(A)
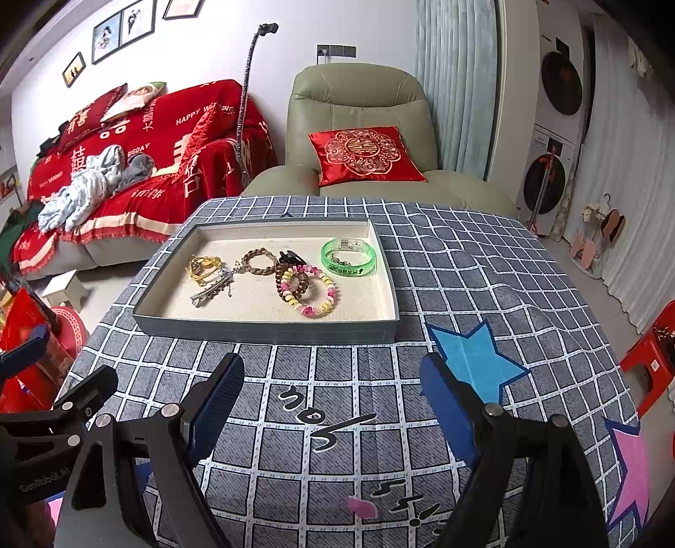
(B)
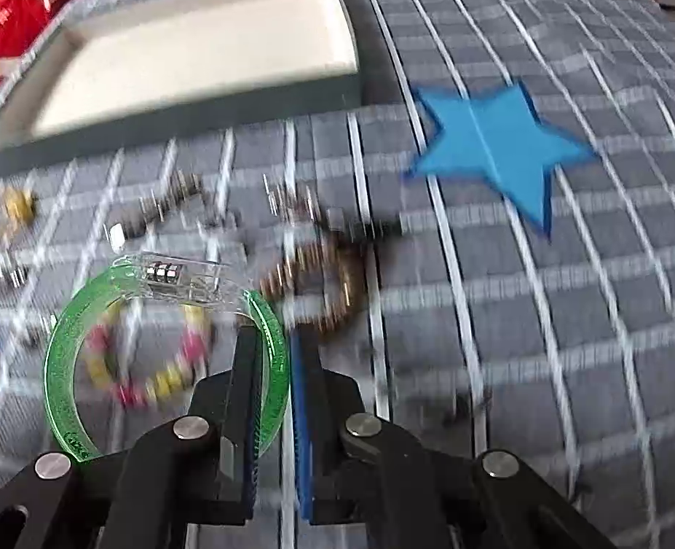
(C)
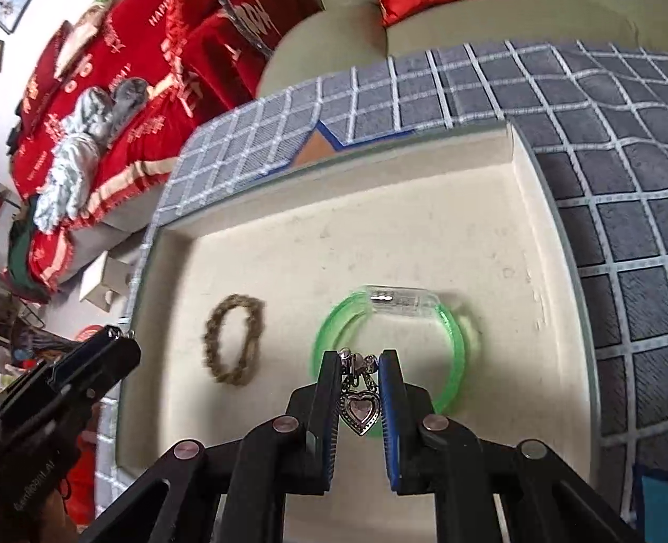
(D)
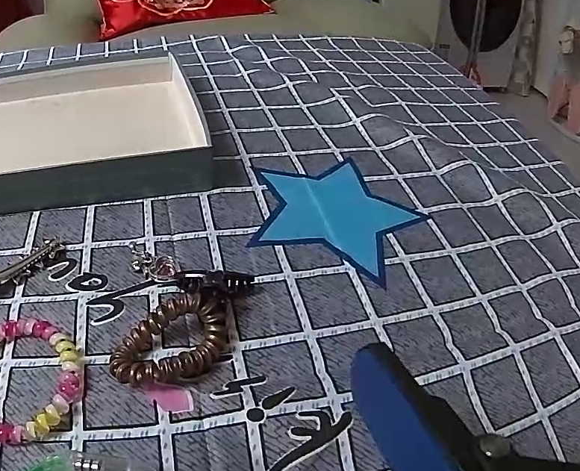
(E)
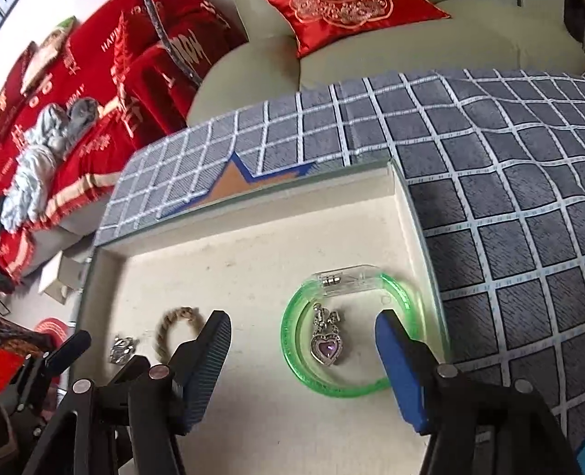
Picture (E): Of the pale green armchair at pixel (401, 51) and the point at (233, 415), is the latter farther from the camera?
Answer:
No.
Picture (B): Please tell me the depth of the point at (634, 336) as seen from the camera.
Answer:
It's about 17.8 centimeters away.
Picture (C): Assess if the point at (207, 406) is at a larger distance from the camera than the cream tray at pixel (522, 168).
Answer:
Yes.
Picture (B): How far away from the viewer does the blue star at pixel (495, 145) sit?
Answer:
That's 24.7 centimeters.
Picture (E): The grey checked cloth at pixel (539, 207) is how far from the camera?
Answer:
It's 13.9 centimeters away.
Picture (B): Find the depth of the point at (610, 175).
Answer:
22.9 centimeters or so.
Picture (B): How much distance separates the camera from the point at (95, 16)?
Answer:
It's 35.7 centimeters away.
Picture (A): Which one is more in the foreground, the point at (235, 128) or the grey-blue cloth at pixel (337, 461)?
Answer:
The nearer one is the grey-blue cloth at pixel (337, 461).
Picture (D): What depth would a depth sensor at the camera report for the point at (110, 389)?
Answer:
About 19.3 centimeters from the camera.
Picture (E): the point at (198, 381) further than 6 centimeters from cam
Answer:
Yes.
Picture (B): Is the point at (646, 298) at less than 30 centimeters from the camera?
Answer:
Yes.
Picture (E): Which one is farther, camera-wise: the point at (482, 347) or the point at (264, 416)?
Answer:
That's the point at (264, 416).
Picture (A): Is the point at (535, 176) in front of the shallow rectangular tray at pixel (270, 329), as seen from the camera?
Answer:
No.
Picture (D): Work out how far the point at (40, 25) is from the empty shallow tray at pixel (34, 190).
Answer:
approx 78.9 centimeters
